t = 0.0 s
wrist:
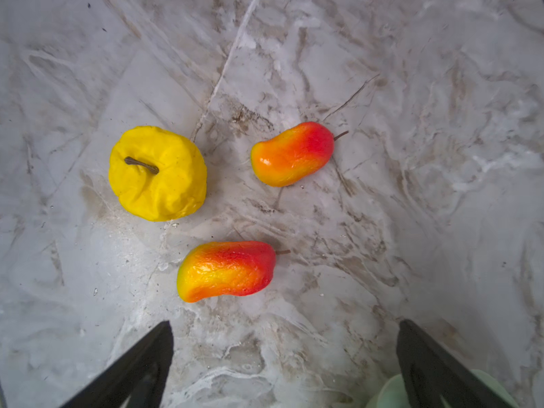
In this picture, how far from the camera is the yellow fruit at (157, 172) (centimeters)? 16.5cm
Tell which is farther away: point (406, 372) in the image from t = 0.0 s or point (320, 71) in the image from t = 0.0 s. point (320, 71) in the image from t = 0.0 s
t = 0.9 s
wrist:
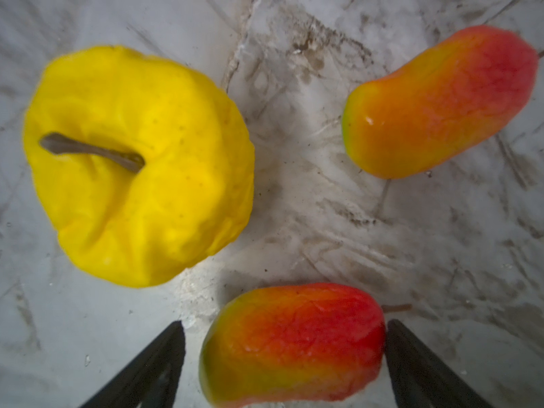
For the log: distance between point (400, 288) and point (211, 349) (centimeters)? 9.7cm
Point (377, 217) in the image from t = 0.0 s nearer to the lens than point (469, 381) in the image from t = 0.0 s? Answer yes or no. no
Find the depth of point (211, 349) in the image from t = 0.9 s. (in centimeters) 9.2cm
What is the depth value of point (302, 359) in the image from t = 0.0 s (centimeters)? 21.8cm
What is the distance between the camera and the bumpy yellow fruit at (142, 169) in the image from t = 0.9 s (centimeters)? 6.4cm
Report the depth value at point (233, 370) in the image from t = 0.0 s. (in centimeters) 21.1cm
